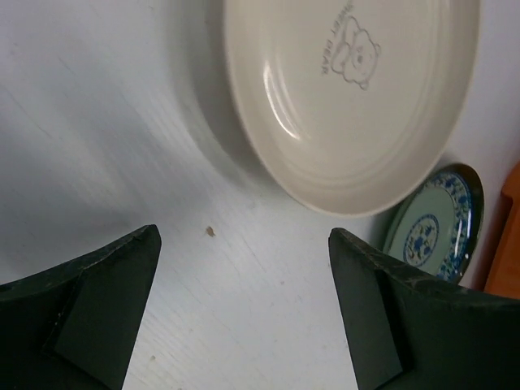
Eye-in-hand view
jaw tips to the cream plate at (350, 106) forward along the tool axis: 9.8 cm.
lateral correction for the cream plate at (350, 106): Right.
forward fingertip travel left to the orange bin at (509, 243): 10.6 cm.
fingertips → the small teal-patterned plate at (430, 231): 22.8 cm.
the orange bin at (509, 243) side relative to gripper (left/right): Right.
